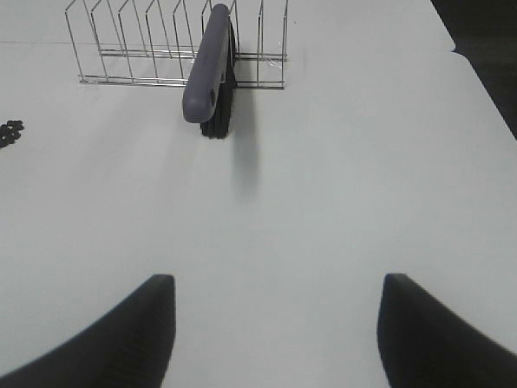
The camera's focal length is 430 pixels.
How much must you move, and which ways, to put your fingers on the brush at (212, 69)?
5.8 cm left; 3.2 cm up; 35.2 cm forward
